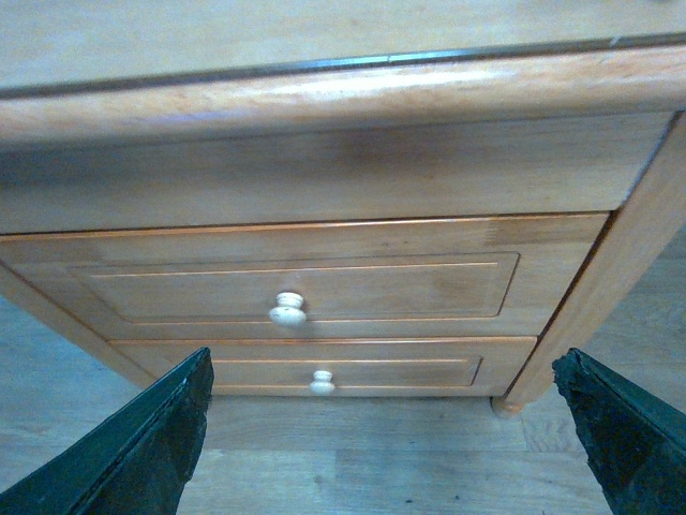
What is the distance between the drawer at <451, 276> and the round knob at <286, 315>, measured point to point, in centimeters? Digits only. 10.6
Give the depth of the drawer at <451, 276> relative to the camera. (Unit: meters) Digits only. 0.261
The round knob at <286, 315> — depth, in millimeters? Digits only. 273
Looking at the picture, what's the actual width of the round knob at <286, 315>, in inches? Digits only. 0.7
